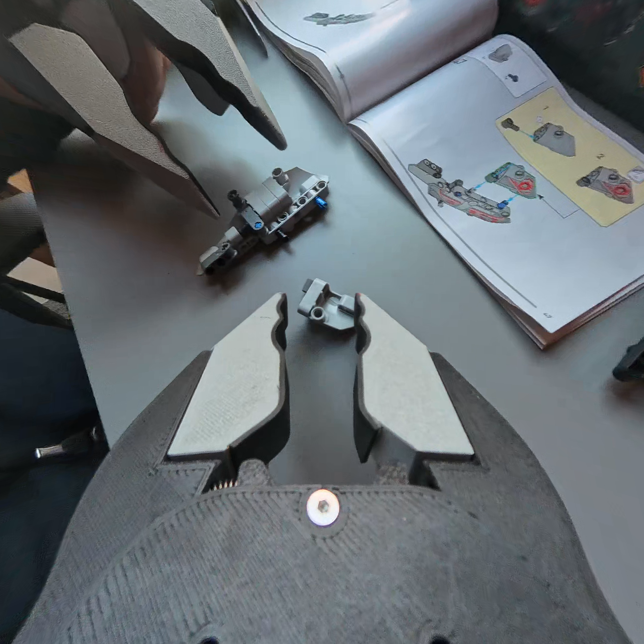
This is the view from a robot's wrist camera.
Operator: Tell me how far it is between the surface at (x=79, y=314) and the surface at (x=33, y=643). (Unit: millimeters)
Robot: 202 millimeters
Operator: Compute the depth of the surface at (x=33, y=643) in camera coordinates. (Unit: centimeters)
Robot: 3.8 centimeters
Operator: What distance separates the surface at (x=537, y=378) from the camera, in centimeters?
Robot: 14.0 centimeters
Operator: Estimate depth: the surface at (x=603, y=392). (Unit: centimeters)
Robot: 13.4 centimeters
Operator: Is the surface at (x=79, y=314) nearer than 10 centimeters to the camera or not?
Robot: nope
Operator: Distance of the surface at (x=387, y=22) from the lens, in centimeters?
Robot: 18.7 centimeters
